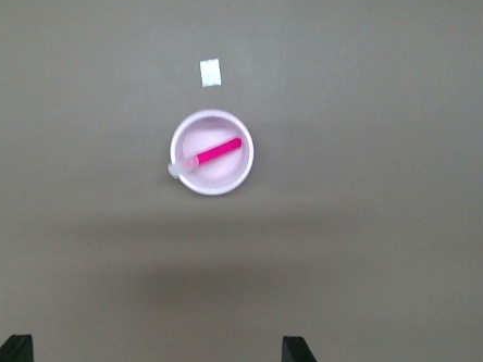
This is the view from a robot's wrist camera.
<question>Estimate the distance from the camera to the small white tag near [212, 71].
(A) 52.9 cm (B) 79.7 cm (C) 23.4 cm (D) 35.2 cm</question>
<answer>A</answer>
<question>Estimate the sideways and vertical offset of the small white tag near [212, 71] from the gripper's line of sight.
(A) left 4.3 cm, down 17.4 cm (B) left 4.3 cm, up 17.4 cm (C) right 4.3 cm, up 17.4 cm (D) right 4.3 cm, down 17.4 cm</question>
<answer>C</answer>
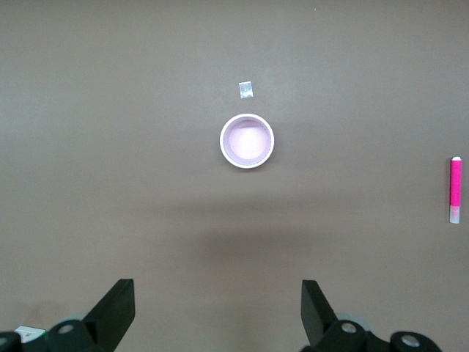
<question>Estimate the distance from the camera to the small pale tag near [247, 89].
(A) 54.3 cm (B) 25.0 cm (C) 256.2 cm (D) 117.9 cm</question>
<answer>A</answer>
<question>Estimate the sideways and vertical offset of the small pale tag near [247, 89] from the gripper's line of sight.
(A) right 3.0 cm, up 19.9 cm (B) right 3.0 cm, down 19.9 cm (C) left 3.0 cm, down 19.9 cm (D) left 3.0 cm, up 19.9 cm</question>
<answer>A</answer>
